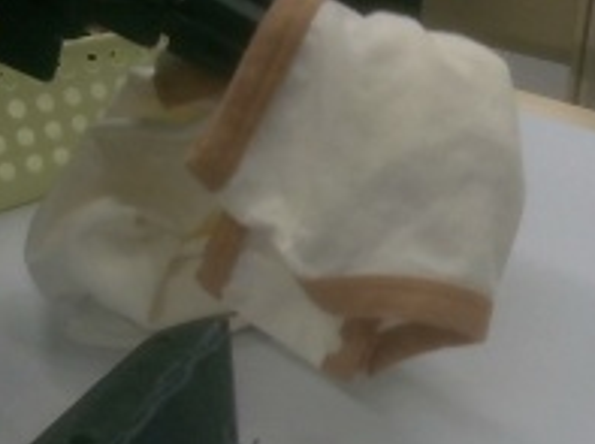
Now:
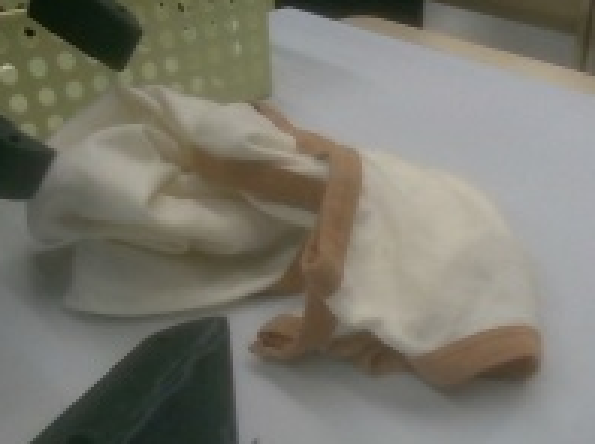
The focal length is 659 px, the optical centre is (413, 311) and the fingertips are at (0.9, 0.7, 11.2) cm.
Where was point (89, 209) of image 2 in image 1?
[85, 235]
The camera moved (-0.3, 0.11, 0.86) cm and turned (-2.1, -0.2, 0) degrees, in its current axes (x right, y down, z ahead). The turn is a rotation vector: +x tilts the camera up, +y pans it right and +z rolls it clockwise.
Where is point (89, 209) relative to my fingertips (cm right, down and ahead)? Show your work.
In image 1: (85, 235)
Lens distortion: small
Without the rotation = (85, 235) rotated by (2.1, 0.2, 0) degrees = (86, 211)
Parallax in x = 86 − 89 = -3 px, too small to triangulate
Estimated depth ≈ 24.2 cm
Right of the camera = (x − centre x) × depth ÷ focal length = (89 − 413) × 24.2 ÷ 659 = -11.9 cm
Down from the camera = (y − centre y) × depth ÷ focal length = (209 − 311) × 24.2 ÷ 659 = -3.7 cm
Offset = (right, down, depth) − fingertips = (-11.9, -3.7, 24.2) − (0.9, 0.7, 11.2) = (-12.8, -4.4, 13.0) cm
If I closed now, would that point be between the fingertips? no
